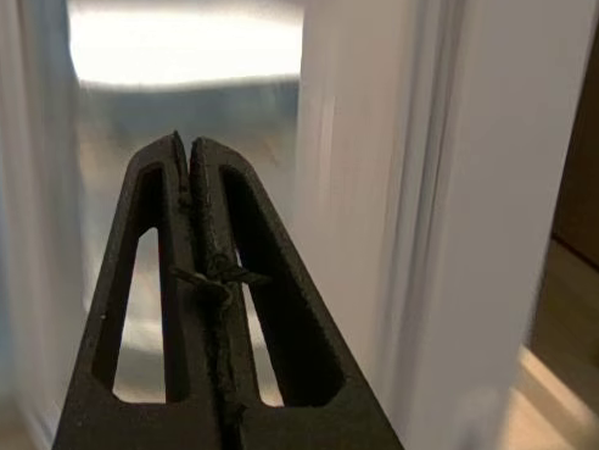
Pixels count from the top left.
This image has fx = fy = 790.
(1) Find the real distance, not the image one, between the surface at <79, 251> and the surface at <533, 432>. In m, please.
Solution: 0.42
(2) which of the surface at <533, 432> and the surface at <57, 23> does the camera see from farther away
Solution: surface at <533, 432>
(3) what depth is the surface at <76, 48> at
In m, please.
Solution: 0.44
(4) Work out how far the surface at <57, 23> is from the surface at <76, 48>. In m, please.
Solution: 0.02
